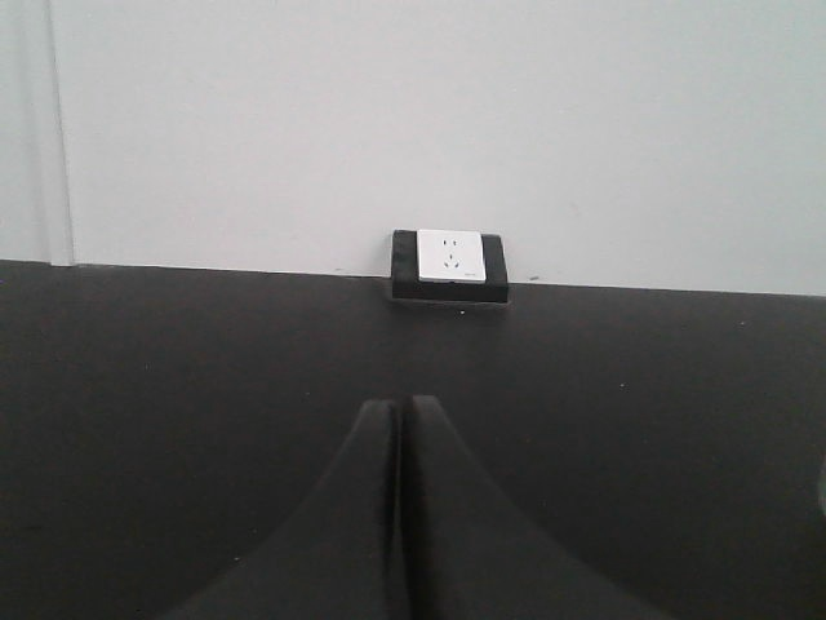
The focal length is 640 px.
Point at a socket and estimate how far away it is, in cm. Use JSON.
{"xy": [452, 255], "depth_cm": 81.5}
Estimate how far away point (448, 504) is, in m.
0.08
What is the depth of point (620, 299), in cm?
84.7
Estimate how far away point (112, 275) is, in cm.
80.5
